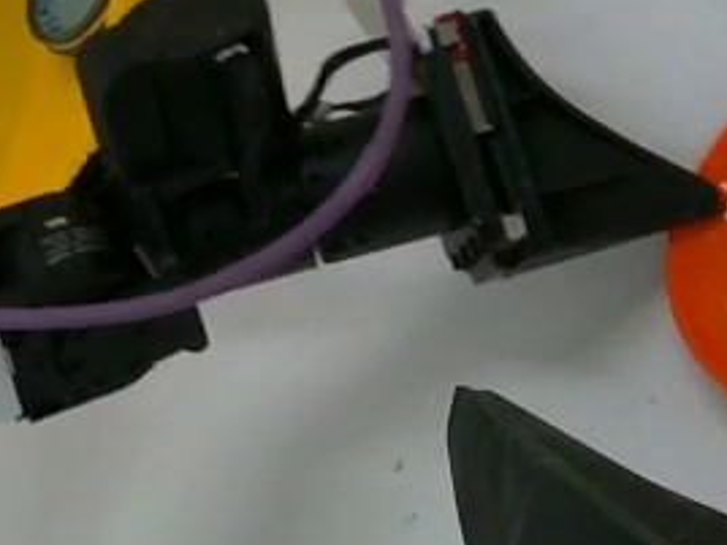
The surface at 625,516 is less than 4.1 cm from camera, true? No.
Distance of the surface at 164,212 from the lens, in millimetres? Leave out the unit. 381
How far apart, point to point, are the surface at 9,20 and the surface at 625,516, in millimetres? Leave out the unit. 912
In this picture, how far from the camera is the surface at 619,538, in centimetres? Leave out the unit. 10
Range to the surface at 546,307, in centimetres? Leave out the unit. 50
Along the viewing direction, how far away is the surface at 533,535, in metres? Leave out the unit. 0.12
